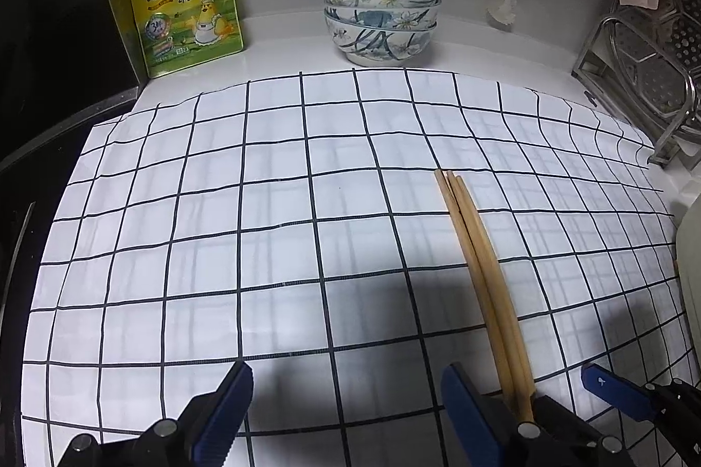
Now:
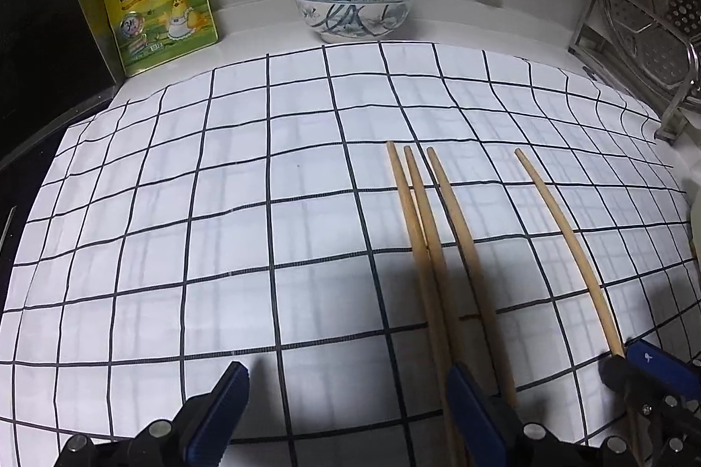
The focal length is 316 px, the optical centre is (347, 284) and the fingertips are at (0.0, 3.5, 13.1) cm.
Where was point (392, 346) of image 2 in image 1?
[425, 349]
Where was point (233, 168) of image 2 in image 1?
[278, 185]
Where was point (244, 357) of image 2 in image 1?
[299, 358]
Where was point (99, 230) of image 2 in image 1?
[140, 234]
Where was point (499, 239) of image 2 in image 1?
[507, 261]
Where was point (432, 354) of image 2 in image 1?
[457, 355]
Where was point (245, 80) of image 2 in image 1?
[280, 97]
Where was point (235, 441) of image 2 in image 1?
[292, 431]
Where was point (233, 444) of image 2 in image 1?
[290, 434]
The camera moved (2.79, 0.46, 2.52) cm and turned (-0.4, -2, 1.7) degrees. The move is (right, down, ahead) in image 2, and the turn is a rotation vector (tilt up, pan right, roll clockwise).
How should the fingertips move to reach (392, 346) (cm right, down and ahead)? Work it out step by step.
Match in image 1: (425, 349)
Lens distortion: small
Without the rotation = (425, 349) rotated by (0.4, 2, -1.7) degrees = (439, 345)
Disparity in x = 439 - 392 = 47 px
Pixels from centre = 439 - 347 = 92 px
Depth = (focal length · move right - pixels from centre · move ahead) / disparity = (316 · 2.79 - 92 · 2.52) / 47 = (881.64 - 231.84) / 47 = 649.8 / 47 = 13.8 cm
Right of the camera = (x - centre x) · depth / focal length = (392 - 347) · 13.8 / 316 = 2.0 cm
Down from the camera = (y - centre y) · depth / focal length = (346 - 284) · 13.8 / 316 = 2.7 cm
Offset = (right, down, depth) - fingertips = (2.0, 2.7, 13.8) - (0.0, 3.5, 13.1) = (2.0, -0.8, 0.7) cm
Between the fingers? maybe
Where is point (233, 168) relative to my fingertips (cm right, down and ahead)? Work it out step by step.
Match in image 1: (278, 185)
Lens distortion: too large to triangulate
Depth by eye ≈ 17.2 cm
Right of the camera ≈ -6.8 cm
Down from the camera ≈ -7.0 cm
Offset = (right, down, depth) - fingertips = (-6.8, -7.0, 17.2) - (0.0, 3.5, 13.1) = (-6.8, -10.5, 4.1) cm
Between the fingers? no
